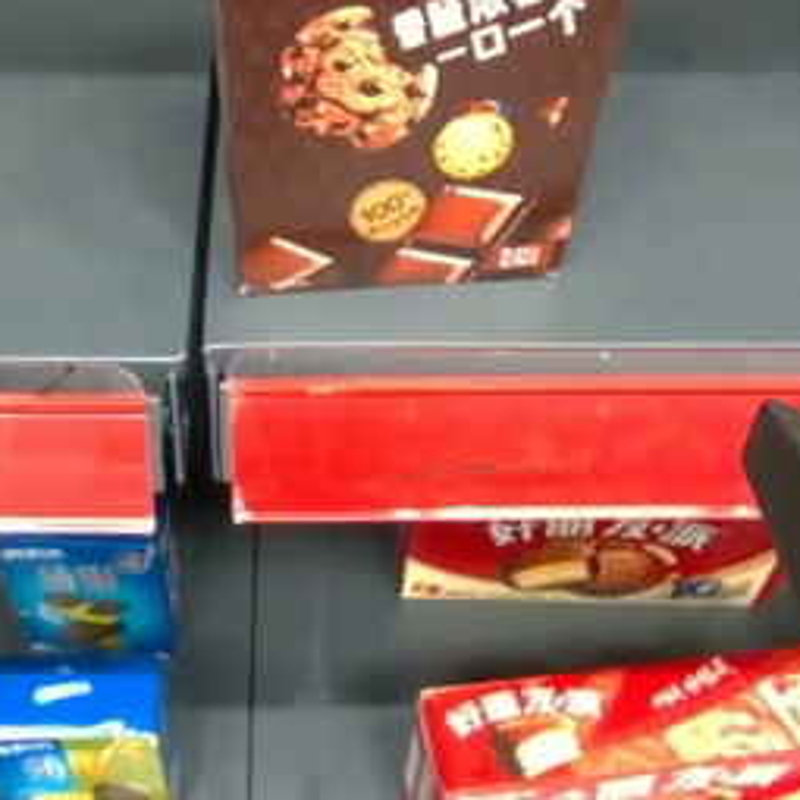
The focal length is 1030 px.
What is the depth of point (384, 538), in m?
0.74
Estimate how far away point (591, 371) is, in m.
0.29
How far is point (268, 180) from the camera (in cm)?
26.2
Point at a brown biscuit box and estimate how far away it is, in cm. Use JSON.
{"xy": [425, 10], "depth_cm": 23.1}
